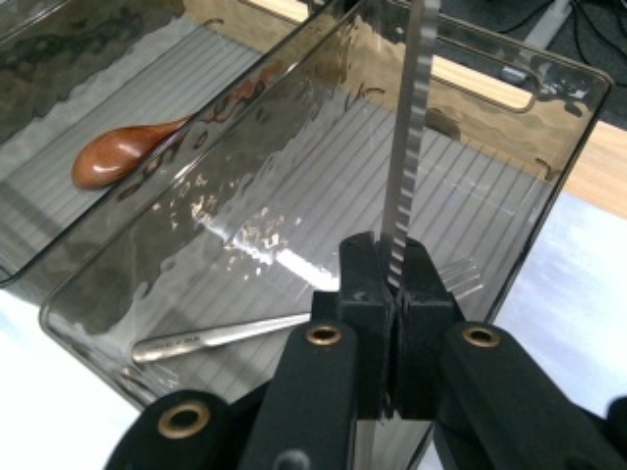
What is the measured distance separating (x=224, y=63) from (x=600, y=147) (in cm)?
29.2

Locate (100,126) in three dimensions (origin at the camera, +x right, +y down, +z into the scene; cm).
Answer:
(-16.3, -8.3, 33.4)

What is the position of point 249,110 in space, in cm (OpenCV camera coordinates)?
(-3.6, -7.2, 24.9)

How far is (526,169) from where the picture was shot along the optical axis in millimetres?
280

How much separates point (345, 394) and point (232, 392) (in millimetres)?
187

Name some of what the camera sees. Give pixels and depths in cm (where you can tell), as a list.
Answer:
- serrated table knife [406, 138]
- brown wooden spoon [120, 151]: 29.7 cm
- metal fork [214, 335]: 23.8 cm

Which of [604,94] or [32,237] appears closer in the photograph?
[604,94]

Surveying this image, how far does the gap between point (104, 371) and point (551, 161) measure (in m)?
0.276

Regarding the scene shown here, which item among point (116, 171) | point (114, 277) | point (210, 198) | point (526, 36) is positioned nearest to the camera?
point (114, 277)

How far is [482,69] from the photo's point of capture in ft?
0.851

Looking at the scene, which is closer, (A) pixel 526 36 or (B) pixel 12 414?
(B) pixel 12 414

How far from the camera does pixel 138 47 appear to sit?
370mm

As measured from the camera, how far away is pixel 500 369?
0.061m

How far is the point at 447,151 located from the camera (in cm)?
29.3

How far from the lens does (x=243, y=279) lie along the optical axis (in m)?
0.259

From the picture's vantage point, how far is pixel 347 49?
0.949 ft

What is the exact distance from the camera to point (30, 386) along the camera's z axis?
240mm

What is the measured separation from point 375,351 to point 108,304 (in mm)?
186
